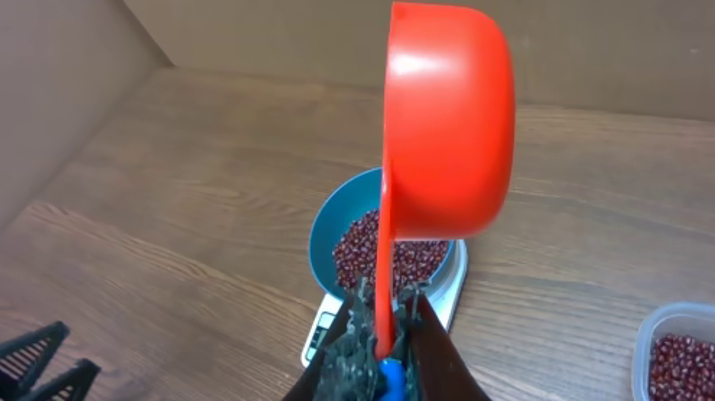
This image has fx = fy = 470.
Sighting down the gripper, is the scoop within 2 cm of that line? -> no
How much approach distance remains between the fingertips and the scoop? (in cm) -> around 1 cm
